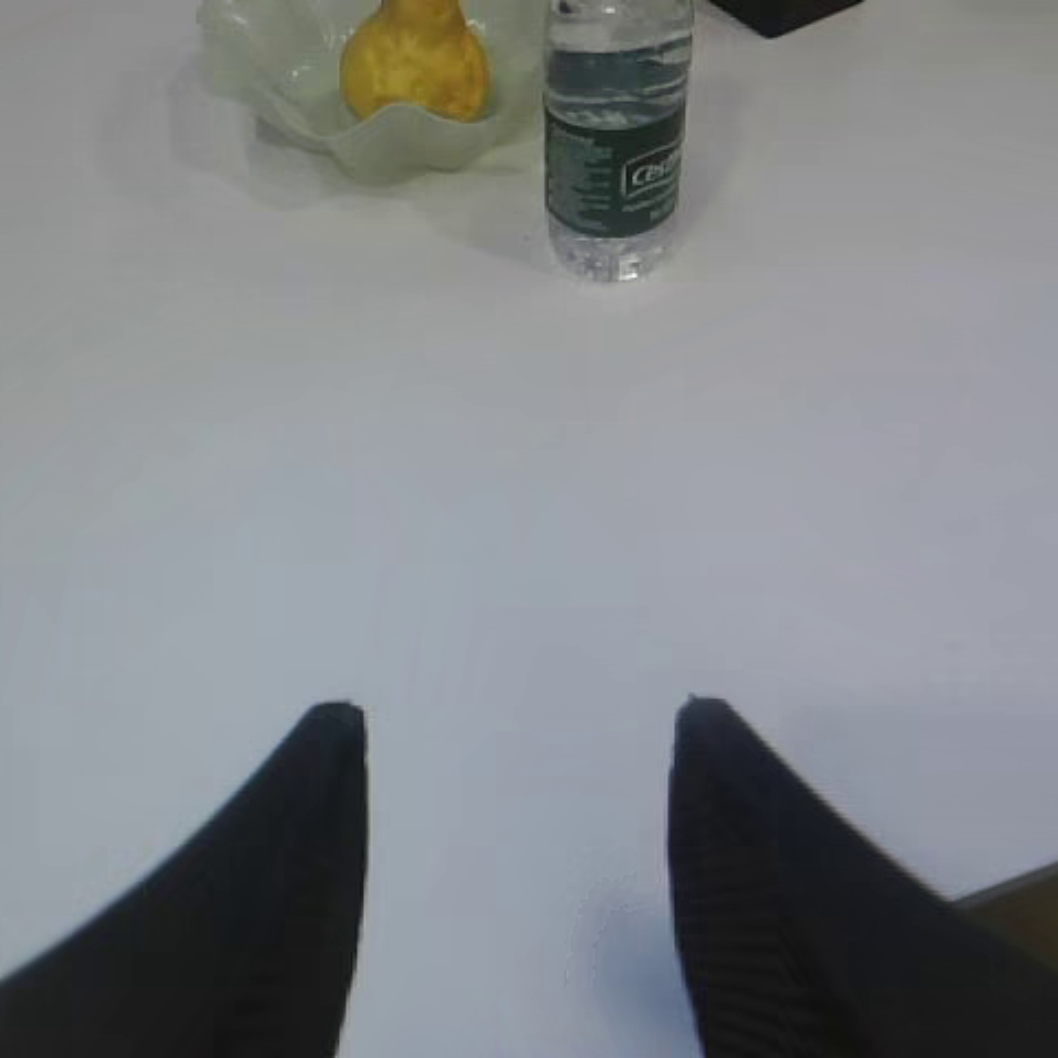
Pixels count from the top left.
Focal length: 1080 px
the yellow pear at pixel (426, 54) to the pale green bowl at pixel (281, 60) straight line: 0.119 meters
